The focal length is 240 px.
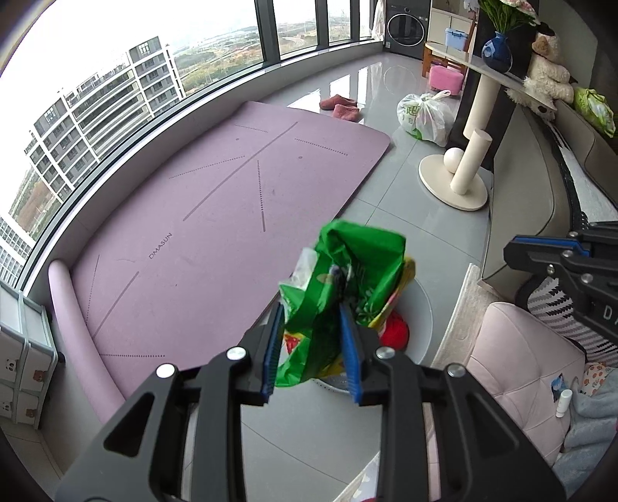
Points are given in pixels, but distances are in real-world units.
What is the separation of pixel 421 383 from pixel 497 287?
65.0cm

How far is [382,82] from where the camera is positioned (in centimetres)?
150.8

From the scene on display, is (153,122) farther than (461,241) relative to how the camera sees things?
Yes

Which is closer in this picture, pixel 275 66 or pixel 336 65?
pixel 275 66

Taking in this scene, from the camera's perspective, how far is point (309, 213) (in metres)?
0.79

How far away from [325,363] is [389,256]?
0.06m

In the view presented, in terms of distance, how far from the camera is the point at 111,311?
0.63 meters

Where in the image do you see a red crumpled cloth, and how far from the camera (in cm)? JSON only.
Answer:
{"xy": [393, 334], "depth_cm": 40.7}

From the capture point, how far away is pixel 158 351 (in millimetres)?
562

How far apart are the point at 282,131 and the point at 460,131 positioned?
0.88m

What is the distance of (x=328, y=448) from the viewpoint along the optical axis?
16.92 inches

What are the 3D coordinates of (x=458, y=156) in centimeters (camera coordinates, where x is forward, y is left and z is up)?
(77.0, -59.6, 38.0)

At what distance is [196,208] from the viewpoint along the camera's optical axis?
84.2cm

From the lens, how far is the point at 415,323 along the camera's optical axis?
1.235ft

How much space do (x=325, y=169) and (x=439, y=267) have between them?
559 millimetres

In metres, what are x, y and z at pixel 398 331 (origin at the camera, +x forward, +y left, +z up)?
(0.410, -0.165, -0.153)

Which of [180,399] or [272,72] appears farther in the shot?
[272,72]

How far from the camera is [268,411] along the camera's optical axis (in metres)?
0.49
